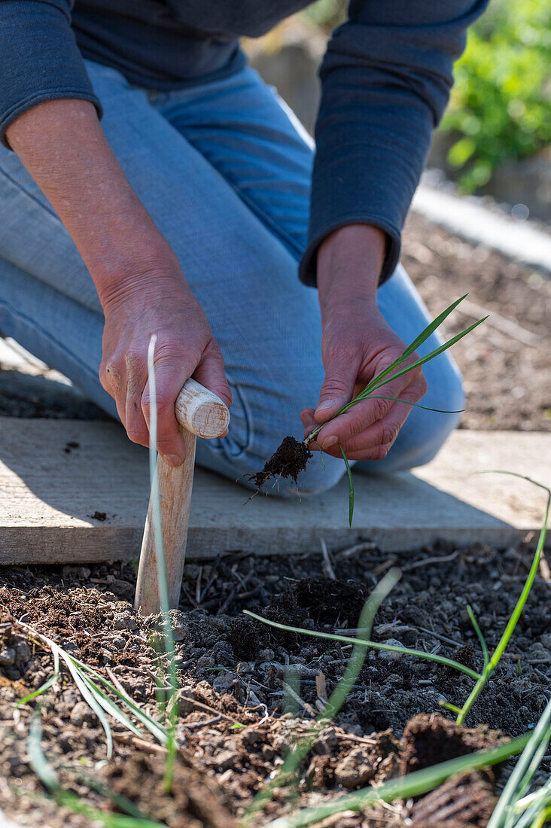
The range from the camera to the leek plant in soil at pixel [400, 367] is 96 cm.
When the leek seedling at pixel [515, 613] and the pointed wooden stick at pixel [178, 497] are compared by distance to the camera, the closer is the leek seedling.
